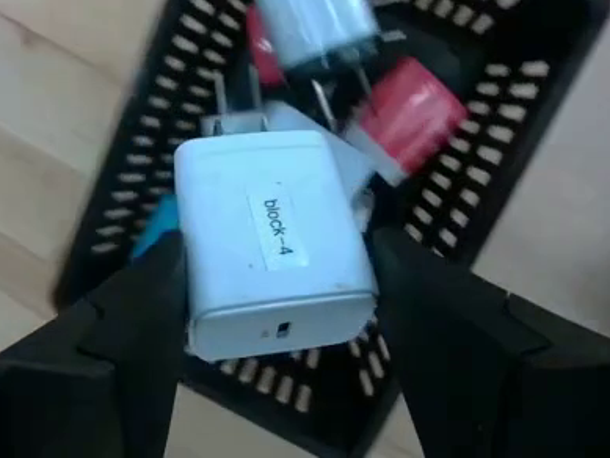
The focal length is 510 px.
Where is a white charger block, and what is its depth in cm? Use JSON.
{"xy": [283, 292], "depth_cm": 10.0}
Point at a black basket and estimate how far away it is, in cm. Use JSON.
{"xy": [499, 16], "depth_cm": 15.5}
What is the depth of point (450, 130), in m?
0.167
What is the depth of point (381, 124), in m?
0.164
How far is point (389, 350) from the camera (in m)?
0.094
